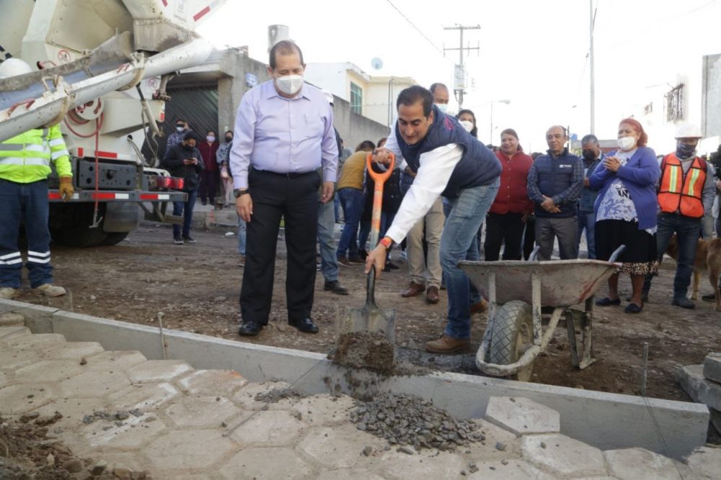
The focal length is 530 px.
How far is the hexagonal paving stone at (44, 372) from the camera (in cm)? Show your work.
Edge pixels: (15, 372), (82, 370)
True size ≈ 35.4 cm
Apparent size = √((82 − 15)² + (372 − 370)²) = 67 px
Distance = focal length × true size ÷ apparent size = 530 × 35.4 ÷ 67 = 280.0 cm
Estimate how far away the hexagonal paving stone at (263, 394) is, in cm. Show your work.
Edge pixels: (232, 397), (303, 394)
True size ≈ 33.5 cm
Apparent size = √((303 − 232)² + (397 − 394)²) = 71 px
Distance = focal length × true size ÷ apparent size = 530 × 33.5 ÷ 71 = 250.1 cm
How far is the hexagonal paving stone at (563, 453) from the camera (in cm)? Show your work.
Edge pixels: (521, 439), (606, 473)
True size ≈ 35.3 cm
Apparent size = √((606 − 521)² + (473 − 439)²) = 92 px
Distance = focal length × true size ÷ apparent size = 530 × 35.3 ÷ 92 = 203.4 cm
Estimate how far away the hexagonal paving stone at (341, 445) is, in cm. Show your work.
Edge pixels: (299, 450), (383, 443)
True size ≈ 33.5 cm
Apparent size = √((383 − 299)² + (450 − 443)²) = 84 px
Distance = focal length × true size ÷ apparent size = 530 × 33.5 ÷ 84 = 211.4 cm
